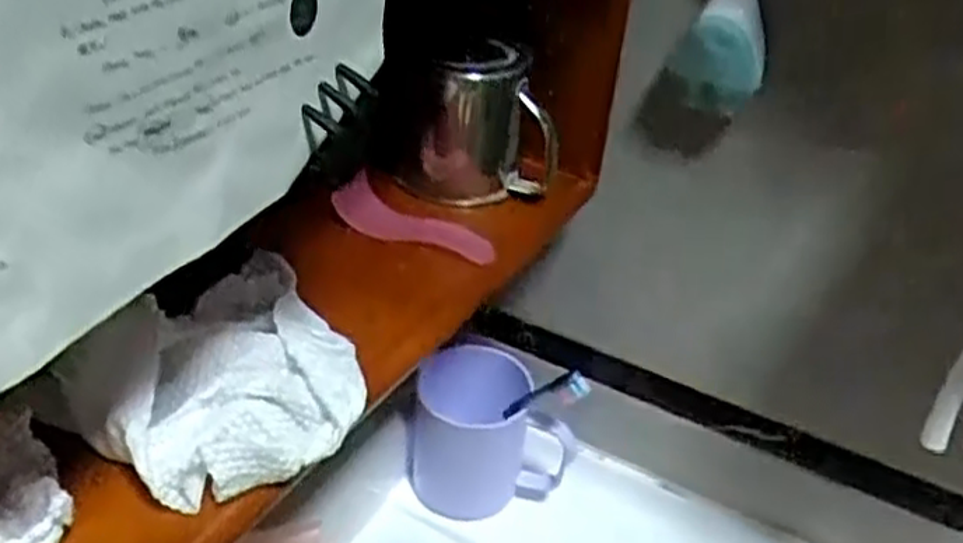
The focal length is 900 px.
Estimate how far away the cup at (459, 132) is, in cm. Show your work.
Edges: (381, 143), (557, 143)
Physical size: about 9.9 cm
Size in pixels = 557 - 381 = 176 px
Depth = focal length * physical size / size in pixels = 900 * 9.9 / 176 = 50.6 cm
